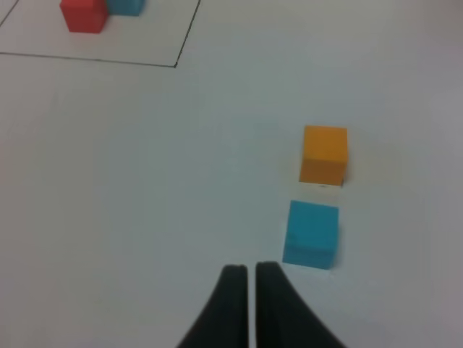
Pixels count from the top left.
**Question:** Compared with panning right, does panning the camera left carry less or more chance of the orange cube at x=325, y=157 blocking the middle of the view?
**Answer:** less

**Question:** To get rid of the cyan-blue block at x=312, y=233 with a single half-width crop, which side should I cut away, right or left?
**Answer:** right

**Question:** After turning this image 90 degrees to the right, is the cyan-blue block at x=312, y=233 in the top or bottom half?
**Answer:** bottom

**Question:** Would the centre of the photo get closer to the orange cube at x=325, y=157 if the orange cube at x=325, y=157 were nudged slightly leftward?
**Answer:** yes

